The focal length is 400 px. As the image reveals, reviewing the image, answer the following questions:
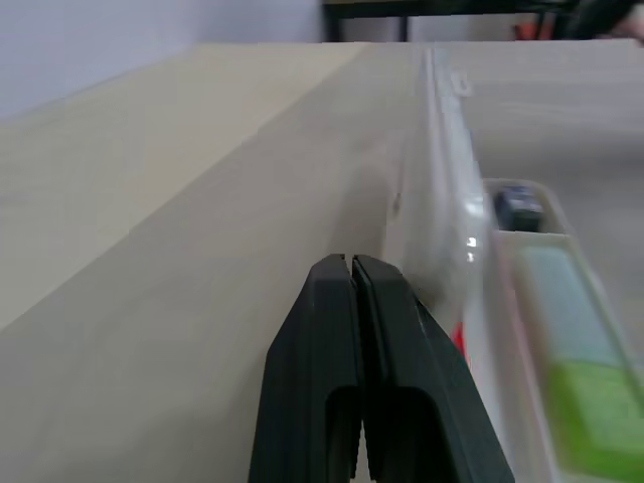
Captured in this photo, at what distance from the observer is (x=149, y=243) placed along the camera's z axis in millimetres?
255

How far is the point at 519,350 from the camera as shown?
15.2 centimetres

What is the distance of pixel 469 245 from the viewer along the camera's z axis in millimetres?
81

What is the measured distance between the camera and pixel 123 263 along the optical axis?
0.786ft

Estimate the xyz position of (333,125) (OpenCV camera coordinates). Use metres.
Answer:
(0.012, -0.115, 0.391)

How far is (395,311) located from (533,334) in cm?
11.2

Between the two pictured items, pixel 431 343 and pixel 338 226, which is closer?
pixel 431 343

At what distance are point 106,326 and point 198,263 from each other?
5.8 centimetres

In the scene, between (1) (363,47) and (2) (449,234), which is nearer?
(2) (449,234)

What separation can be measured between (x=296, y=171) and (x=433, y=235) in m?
0.245

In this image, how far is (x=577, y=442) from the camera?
0.120 m

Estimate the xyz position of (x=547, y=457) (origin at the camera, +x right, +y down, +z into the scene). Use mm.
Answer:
(71, 68, 123)

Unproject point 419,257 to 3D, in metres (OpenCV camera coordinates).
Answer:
(0.021, 0.003, 0.084)

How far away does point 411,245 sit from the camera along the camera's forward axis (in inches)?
3.39

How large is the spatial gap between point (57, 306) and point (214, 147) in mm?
206

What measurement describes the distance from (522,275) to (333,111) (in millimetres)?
301

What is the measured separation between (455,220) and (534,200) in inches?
6.88

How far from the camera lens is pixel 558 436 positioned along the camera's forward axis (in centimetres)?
12.6

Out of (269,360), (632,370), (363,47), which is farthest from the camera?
(363,47)

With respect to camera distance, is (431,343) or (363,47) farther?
(363,47)

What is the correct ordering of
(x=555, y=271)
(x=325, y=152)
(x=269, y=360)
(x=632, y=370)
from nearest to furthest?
(x=269, y=360) → (x=632, y=370) → (x=555, y=271) → (x=325, y=152)

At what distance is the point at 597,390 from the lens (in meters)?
0.127

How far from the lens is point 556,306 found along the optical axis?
0.157 m
